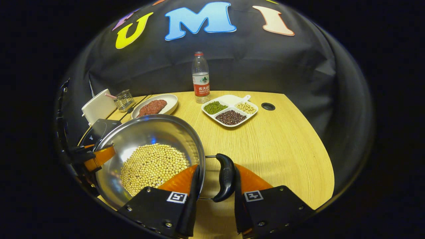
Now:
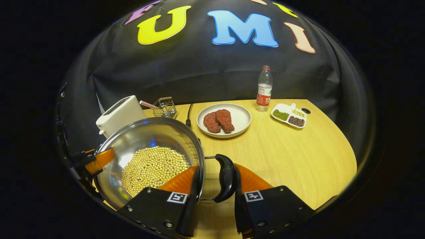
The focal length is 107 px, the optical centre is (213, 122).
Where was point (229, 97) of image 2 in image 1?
[180, 89]
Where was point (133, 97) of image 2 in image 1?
[106, 90]
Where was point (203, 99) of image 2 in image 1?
[159, 91]
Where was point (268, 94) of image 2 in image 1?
[201, 83]
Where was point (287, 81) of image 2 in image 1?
[248, 70]
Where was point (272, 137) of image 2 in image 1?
hidden
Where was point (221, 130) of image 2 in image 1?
hidden
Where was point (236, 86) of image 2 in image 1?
[186, 78]
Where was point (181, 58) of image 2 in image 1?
[142, 56]
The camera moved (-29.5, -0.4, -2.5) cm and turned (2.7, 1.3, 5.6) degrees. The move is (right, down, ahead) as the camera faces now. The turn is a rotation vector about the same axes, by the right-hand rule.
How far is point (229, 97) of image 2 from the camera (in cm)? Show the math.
Match in image 1: (180, 89)
Lens distortion: too large to triangulate
Estimated depth ~ 56.7 cm
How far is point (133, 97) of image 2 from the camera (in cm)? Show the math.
Match in image 1: (106, 90)
Lens distortion: too large to triangulate
Estimated depth ~ 35.9 cm
